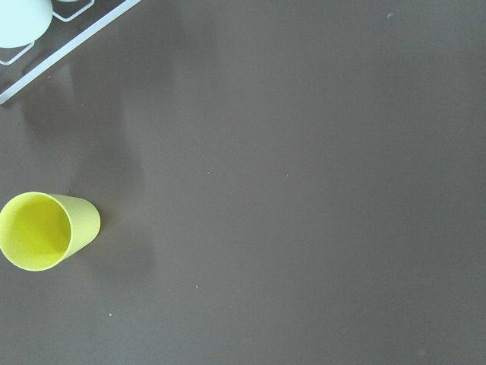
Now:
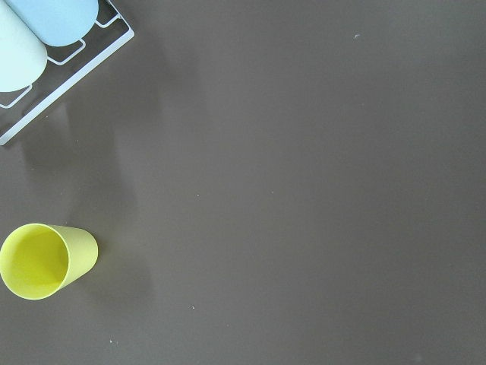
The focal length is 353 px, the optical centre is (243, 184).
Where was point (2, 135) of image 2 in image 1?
[1, 94]
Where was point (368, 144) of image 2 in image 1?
[390, 129]
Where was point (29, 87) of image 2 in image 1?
[31, 44]
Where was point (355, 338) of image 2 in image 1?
[359, 326]
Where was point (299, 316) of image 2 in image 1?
[304, 302]
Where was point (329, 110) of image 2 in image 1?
[353, 91]
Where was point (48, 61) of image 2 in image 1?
[54, 17]
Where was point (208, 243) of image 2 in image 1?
[215, 222]
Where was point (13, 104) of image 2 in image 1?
[13, 61]
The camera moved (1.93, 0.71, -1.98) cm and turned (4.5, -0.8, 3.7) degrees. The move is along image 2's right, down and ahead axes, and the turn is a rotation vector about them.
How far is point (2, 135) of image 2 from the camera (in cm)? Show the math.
Match in image 1: (1, 94)
Lens distortion: small
Corrected for the turn = (1, 94) rotated by (-4.5, 0.8, -3.7) degrees = (7, 139)
Disparity in x = 7 - 2 = 5 px, too small to triangulate
Estimated depth: about 44.4 cm
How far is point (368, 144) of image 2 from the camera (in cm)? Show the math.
Match in image 1: (390, 129)
Lens distortion: small
Corrected for the turn = (390, 129) rotated by (-4.5, 0.8, -3.7) degrees = (391, 147)
Disparity in x = 391 - 368 = 23 px
Pixels from centre = 391 - 243 = 148 px
Depth = (focal length * move right - pixels from centre * move ahead) / disparity = (353 * 1.93 - 148 * (-1.98)) / 23 = (681.29 - (-293.04)) / 23 = 974.33 / 23 = 42.4 cm
